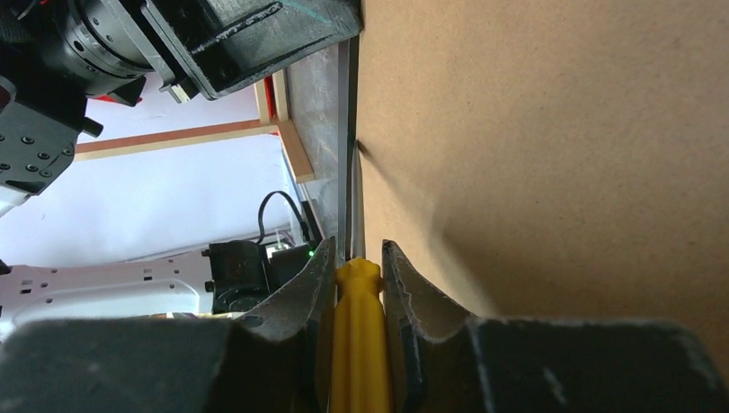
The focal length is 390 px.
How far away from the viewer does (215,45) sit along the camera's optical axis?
0.606 feet

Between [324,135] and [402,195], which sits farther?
[324,135]

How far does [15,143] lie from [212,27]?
159mm

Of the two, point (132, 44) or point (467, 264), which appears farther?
point (132, 44)

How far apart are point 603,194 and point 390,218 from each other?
0.431 ft

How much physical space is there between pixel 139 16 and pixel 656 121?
0.20 meters

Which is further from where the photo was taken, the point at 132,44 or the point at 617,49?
the point at 132,44

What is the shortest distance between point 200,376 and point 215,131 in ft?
1.86

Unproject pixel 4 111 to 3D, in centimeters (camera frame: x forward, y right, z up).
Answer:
(22.0, -20.5, 5.4)

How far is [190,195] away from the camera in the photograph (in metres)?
0.77

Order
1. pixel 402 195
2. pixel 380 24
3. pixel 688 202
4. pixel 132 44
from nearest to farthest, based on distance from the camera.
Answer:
pixel 688 202, pixel 380 24, pixel 402 195, pixel 132 44

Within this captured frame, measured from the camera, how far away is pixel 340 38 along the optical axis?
17.1 cm

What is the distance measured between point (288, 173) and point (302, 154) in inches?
7.64

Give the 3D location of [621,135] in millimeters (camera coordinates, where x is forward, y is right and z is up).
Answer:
(66, 44, 12)

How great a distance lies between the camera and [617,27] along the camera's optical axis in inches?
2.47

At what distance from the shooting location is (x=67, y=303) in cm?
38.9

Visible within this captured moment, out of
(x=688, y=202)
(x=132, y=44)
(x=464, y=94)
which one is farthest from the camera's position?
(x=132, y=44)

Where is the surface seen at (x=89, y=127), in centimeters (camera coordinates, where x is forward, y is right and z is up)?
(25.6, -18.2, 5.2)

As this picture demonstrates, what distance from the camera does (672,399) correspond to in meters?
0.03

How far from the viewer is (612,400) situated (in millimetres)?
30

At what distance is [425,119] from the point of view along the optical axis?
13.7 cm

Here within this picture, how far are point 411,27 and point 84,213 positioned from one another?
80.1 cm

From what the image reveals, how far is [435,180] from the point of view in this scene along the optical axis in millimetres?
139
